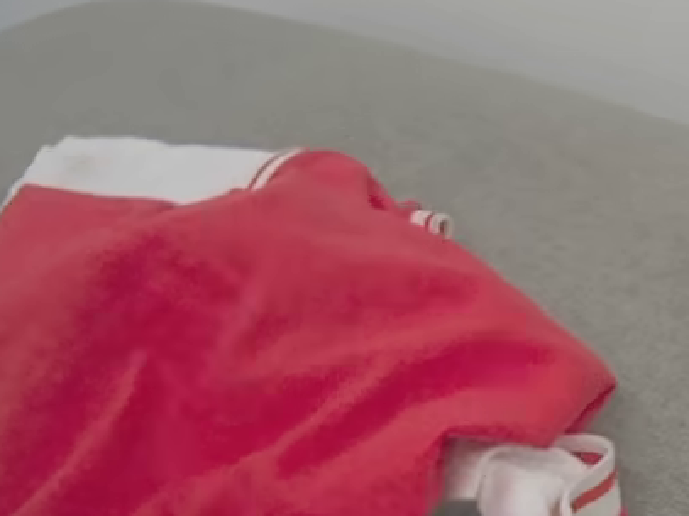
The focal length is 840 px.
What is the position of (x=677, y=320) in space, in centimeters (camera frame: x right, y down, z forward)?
(11.3, 2.0, 27.9)

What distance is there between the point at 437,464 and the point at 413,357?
0.092ft

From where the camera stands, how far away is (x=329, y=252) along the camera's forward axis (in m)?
0.225

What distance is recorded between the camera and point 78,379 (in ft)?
0.724

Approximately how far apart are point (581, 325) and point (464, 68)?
0.748 feet

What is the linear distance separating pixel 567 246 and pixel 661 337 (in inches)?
2.50

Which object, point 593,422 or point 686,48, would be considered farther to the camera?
point 686,48

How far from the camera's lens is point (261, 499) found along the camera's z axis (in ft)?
0.612

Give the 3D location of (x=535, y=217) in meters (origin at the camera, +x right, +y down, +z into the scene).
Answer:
(0.075, -0.018, 0.345)

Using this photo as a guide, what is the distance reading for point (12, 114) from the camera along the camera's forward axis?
20.40 inches

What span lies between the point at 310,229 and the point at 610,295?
121mm

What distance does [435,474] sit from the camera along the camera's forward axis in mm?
181

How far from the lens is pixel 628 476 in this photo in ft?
0.760

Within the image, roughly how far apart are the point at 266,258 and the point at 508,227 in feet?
0.476

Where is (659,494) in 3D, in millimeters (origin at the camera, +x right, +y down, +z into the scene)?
(86, 67, 224)

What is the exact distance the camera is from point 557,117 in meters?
0.415

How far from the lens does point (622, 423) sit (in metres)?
0.248

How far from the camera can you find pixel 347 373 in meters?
0.202

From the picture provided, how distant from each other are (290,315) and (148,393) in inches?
1.40
